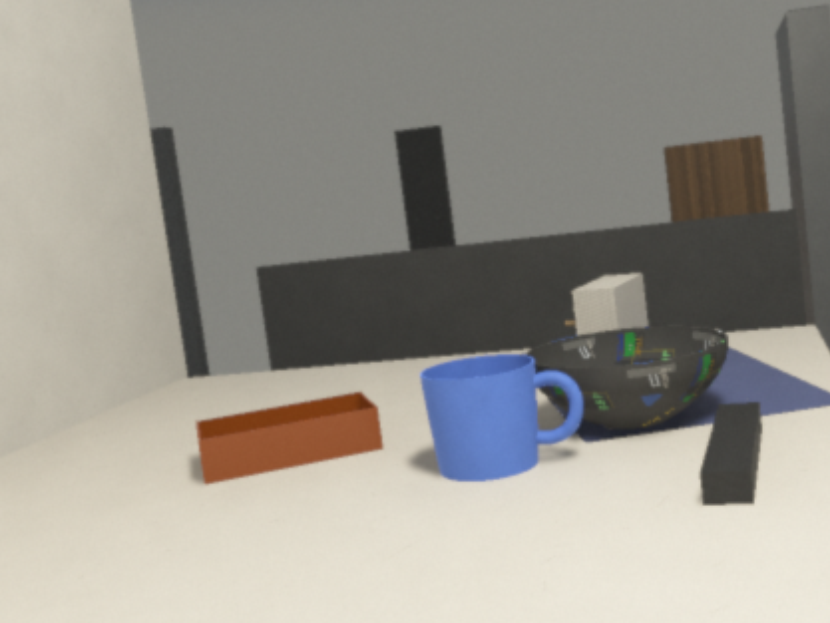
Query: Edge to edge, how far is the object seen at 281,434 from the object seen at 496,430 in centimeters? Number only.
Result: 8.4
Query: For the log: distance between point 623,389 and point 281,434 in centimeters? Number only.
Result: 27.4
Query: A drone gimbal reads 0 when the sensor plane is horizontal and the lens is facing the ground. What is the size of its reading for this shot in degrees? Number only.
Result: 83
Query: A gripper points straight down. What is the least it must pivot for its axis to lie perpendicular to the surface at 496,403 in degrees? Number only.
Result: 86
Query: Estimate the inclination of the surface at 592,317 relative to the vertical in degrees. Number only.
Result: 0
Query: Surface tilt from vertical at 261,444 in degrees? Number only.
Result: 0
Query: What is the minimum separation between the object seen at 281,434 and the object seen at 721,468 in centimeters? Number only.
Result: 27.2
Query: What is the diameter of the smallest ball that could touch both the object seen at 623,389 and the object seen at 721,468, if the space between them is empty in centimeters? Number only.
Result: 1.9
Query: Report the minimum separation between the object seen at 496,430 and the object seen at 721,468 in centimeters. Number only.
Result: 9.2
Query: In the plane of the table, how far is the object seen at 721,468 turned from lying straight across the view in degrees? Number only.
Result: 69
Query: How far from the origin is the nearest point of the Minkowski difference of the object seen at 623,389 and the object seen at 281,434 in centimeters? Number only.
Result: 12.5
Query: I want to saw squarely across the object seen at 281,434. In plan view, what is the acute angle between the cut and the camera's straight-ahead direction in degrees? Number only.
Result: 13
